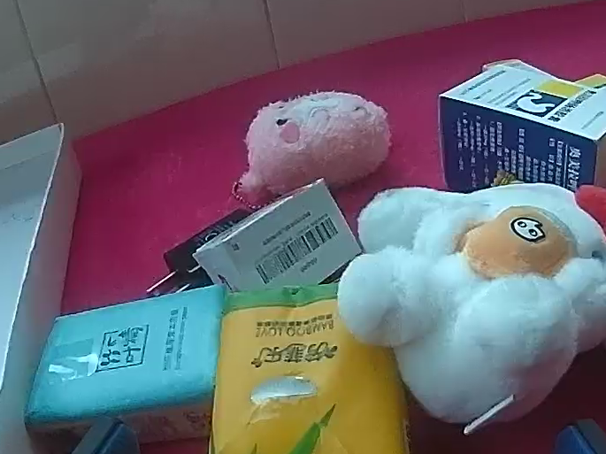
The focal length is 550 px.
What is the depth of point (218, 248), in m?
0.185
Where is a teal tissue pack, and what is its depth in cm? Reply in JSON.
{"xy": [137, 363], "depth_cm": 16.4}
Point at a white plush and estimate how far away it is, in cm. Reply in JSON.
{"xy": [471, 339], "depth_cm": 11.8}
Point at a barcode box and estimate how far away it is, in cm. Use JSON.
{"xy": [299, 239], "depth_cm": 19.7}
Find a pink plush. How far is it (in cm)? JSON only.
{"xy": [304, 139], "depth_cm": 25.1}
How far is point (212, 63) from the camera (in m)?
0.426
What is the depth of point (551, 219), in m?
0.138
